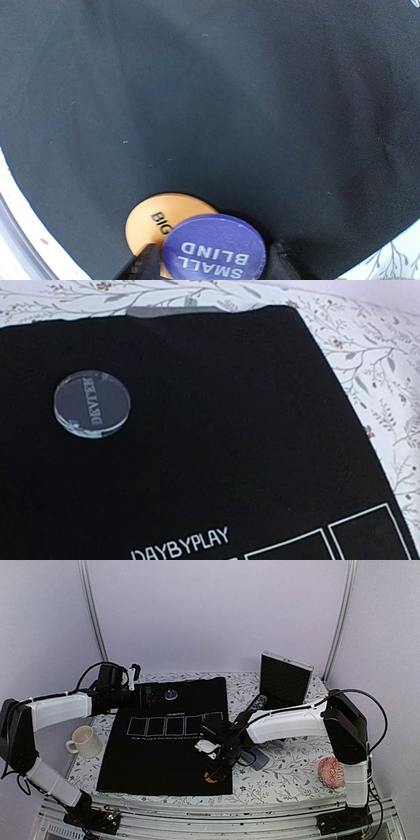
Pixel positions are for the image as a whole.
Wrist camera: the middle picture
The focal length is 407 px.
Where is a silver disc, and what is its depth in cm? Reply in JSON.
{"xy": [93, 404], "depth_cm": 30.5}
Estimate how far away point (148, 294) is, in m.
0.40
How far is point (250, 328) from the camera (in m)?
0.40
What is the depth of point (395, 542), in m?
0.32
